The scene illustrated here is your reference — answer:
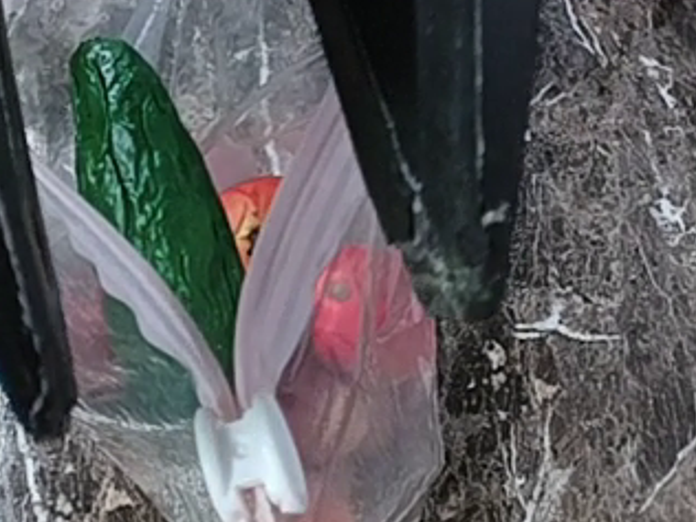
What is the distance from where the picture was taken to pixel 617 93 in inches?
19.53

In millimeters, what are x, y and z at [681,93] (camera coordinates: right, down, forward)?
(246, -116, 506)

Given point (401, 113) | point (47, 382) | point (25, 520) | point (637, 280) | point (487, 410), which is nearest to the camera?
point (47, 382)

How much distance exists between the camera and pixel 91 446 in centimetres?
37.9

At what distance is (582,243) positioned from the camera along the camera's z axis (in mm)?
459

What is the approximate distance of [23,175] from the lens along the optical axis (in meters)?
0.057

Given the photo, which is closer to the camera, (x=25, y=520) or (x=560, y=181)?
(x=25, y=520)

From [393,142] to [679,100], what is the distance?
0.491m

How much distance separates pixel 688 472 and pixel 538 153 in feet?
0.736

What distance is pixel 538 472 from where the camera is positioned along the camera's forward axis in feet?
1.356

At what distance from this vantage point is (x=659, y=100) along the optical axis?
50.2 centimetres

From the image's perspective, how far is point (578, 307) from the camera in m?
0.445

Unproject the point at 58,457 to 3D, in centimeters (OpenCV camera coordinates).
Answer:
(-15.2, 10.7, 37.4)

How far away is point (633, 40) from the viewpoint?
51.4 centimetres

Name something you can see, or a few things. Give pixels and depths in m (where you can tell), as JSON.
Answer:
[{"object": "white slider", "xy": [247, 457], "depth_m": 0.090}, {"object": "whitish zipper strip", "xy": [307, 243]}]

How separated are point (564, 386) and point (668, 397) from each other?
73mm

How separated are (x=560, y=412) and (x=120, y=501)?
0.250 meters

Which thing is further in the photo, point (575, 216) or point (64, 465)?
point (575, 216)
